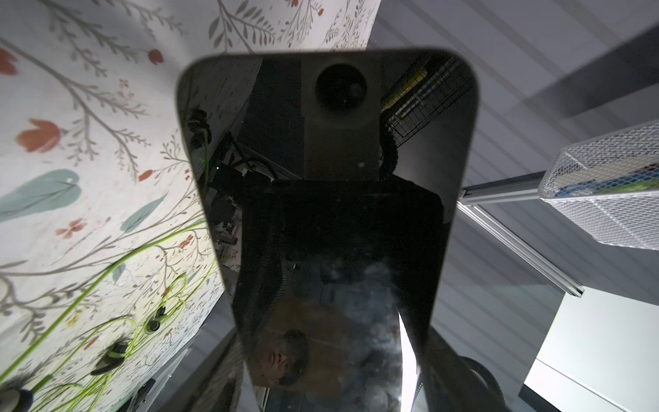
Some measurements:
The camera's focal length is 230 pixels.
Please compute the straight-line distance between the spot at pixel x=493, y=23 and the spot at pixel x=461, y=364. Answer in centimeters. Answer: 41.2 centimeters.
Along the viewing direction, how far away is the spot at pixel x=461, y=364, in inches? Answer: 2.8 inches.
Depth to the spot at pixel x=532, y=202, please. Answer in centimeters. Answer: 56.2 centimeters.
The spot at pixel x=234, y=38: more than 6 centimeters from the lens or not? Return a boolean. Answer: True
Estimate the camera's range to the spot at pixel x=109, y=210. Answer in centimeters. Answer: 12.0 centimeters.
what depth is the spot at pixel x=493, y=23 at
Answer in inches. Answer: 12.4 inches.
